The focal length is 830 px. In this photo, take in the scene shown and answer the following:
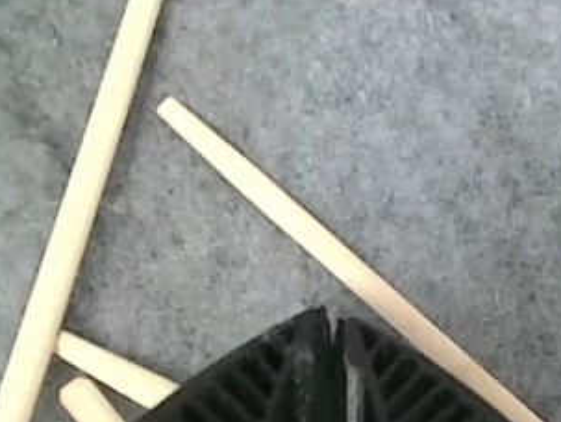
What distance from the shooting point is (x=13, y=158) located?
152mm

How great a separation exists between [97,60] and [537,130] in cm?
9.3

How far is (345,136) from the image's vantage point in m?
0.169

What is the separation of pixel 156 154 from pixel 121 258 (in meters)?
0.020

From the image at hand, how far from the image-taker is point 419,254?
167 millimetres

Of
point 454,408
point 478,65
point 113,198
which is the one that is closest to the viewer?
point 454,408

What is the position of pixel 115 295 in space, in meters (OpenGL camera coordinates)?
(-0.028, -0.015, -0.152)

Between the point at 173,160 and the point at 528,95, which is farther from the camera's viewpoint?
the point at 528,95

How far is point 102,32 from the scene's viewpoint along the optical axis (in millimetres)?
161

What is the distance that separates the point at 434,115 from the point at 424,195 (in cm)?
1.8

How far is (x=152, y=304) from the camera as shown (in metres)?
0.153

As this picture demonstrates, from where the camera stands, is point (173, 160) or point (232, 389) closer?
point (232, 389)

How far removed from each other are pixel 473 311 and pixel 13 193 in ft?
0.292

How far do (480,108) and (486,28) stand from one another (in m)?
0.019

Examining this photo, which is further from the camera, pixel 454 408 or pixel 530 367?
pixel 530 367

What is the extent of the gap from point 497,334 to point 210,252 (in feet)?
0.199

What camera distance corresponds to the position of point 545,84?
0.182 meters

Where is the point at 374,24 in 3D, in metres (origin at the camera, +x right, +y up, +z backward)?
(0.020, 0.039, -0.175)

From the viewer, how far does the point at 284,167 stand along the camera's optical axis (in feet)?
0.539

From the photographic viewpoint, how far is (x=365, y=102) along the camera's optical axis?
17.1 cm

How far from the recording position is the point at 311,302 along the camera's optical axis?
0.525 feet

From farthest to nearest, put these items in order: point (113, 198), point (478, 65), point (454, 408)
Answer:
point (478, 65) → point (113, 198) → point (454, 408)

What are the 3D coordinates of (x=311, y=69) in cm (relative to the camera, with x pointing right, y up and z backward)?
(0.6, 2.9, -17.0)
